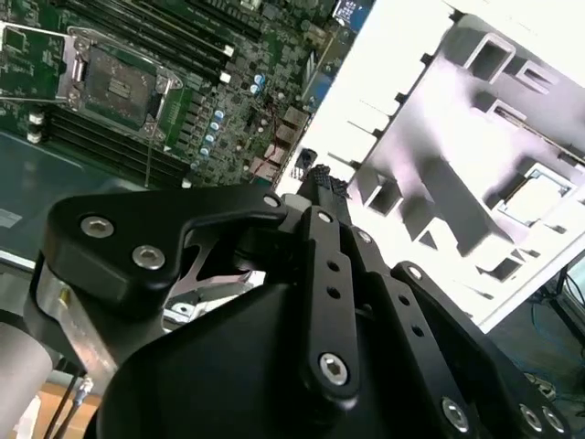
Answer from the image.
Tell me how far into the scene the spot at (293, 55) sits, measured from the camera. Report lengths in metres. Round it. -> I'd say 0.31 m.
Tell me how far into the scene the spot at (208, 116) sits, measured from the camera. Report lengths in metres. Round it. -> I'd say 0.34 m.
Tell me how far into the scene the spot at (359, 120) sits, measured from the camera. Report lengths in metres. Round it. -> I'd say 0.36 m.
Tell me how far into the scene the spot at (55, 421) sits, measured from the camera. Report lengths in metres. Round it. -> I'd say 0.49 m.
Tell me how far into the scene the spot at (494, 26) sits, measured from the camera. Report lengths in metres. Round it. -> I'd say 0.31 m.
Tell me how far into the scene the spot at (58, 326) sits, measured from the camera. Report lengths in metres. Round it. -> I'd say 0.08 m.
